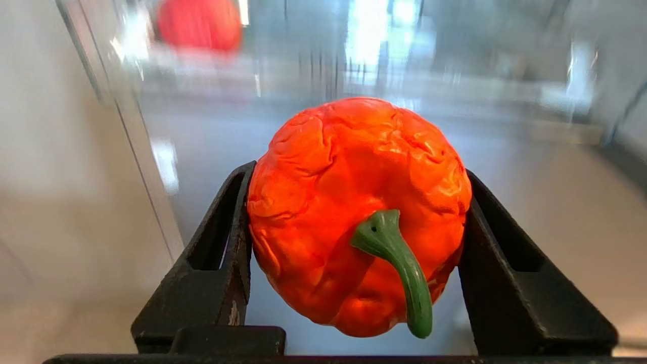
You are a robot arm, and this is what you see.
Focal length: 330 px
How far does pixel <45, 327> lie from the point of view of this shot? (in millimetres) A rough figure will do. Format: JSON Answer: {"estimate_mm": 945}
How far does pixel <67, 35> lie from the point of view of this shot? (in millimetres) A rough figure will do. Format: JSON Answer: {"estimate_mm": 496}
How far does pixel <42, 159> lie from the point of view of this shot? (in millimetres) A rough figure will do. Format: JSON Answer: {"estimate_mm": 638}
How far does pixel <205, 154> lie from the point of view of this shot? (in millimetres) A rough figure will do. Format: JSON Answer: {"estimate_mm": 501}
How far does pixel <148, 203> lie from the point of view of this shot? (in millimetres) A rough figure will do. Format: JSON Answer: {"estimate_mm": 692}
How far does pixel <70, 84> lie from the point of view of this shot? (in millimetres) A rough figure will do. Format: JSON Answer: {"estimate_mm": 541}
